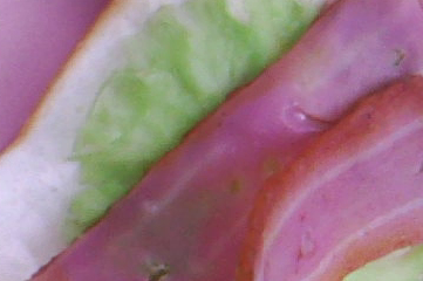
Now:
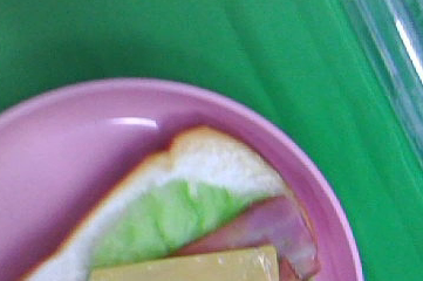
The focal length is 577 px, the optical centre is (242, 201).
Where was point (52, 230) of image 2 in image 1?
[14, 100]
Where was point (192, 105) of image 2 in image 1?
out of view
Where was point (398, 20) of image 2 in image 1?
out of view
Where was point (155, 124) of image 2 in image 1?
out of view
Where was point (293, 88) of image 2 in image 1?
out of view
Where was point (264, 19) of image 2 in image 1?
out of view
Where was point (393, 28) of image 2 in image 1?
out of view
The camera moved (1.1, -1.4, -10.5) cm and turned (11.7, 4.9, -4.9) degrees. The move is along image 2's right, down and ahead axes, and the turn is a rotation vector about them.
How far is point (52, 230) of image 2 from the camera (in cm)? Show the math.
Match in image 1: (14, 100)
Lens distortion: small
Corrected for the turn = (14, 100) rotated by (-11.7, -4.9, 4.9) degrees = (-36, 196)
Parallax in x = -36 − 52 = -88 px
Pixels from centre = -36 − 242 = -278 px
Depth = (focal length × move right − pixels from centre × move ahead) / parallax = (577 × 1.1 − (-278) × (-10.5)) / (-88) = (634.7 − 2919) / (-88) = -2284.3 / (-88) = 26.0 cm
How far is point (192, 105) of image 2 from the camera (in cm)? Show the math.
Match in image 1: out of view, so can't triangulate
Depth by eye ≈ 26.3 cm
